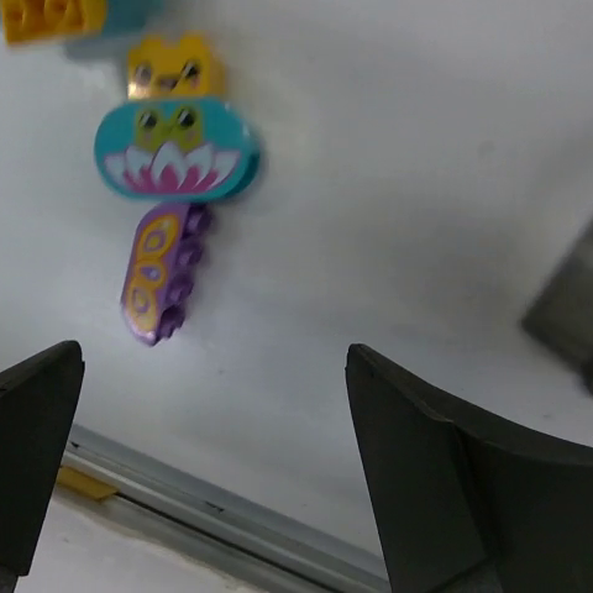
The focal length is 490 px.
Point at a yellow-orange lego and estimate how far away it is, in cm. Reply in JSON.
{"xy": [183, 68], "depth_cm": 18.0}
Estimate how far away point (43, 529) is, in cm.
27.0
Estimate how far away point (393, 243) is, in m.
0.208
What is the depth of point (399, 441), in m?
0.101
